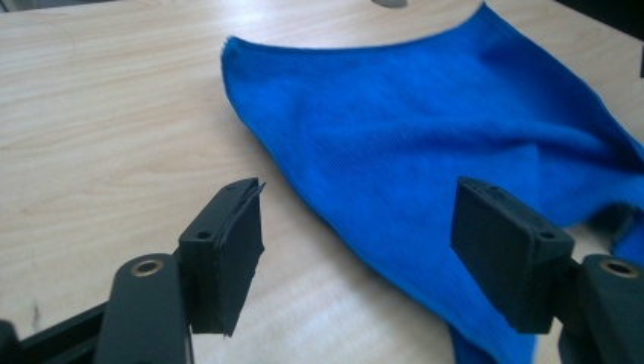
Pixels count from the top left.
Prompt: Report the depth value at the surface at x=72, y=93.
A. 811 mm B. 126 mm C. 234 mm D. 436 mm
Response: C.

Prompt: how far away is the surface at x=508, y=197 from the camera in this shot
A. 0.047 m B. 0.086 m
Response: B.

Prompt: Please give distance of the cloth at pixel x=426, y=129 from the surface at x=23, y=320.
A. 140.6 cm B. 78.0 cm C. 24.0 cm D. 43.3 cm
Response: C.

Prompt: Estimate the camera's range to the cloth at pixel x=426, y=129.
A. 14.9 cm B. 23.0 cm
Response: B.

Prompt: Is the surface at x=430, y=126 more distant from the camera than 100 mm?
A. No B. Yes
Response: B.

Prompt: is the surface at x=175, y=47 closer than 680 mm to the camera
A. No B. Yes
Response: B.

